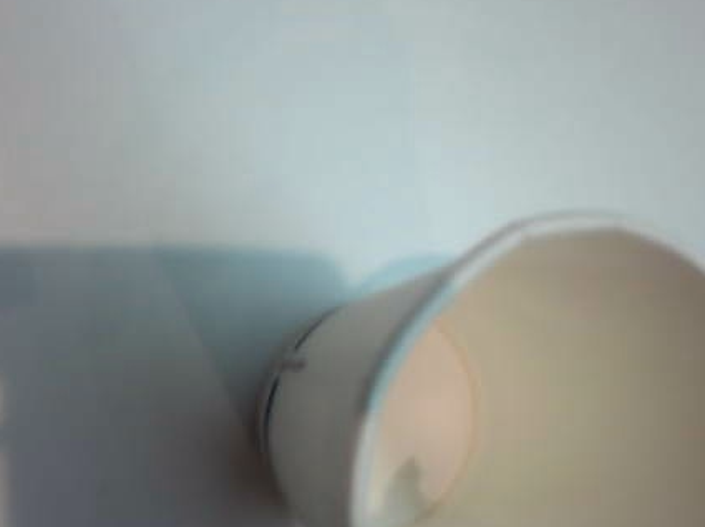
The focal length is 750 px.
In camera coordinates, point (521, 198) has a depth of 20 centimetres.
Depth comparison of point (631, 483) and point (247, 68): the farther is point (247, 68).
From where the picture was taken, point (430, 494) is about 18 centimetres away.
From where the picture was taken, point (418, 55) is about 19 centimetres away.
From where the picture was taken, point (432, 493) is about 18 centimetres away.
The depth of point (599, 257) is 11 centimetres.
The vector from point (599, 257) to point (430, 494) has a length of 9 centimetres.
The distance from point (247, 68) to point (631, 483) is 12 centimetres.
